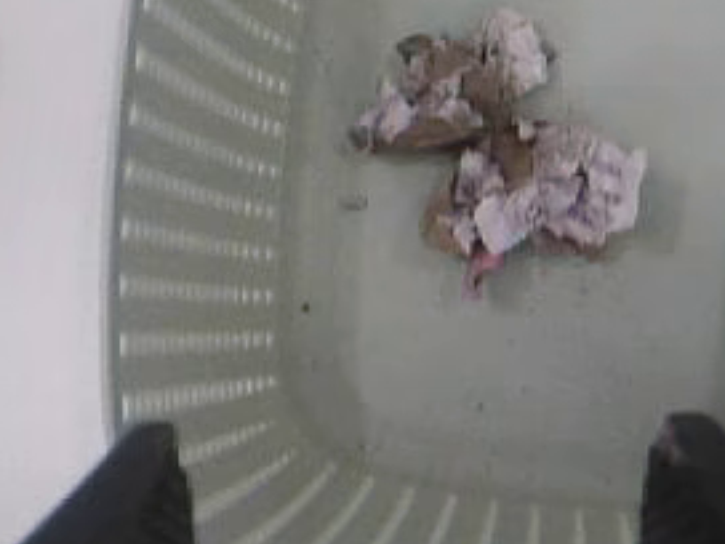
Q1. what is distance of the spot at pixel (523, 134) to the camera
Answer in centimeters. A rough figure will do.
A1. 32 centimeters, roughly.

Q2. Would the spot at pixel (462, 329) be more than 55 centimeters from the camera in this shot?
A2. no

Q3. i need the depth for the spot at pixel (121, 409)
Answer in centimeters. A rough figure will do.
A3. It's 25 centimeters away.

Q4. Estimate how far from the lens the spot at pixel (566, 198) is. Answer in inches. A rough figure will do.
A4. 12 inches, roughly.

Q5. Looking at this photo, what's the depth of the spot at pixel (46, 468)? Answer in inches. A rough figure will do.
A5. Somewhere near 13 inches.

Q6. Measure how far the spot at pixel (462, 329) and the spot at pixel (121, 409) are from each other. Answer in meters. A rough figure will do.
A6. Around 0.10 meters.

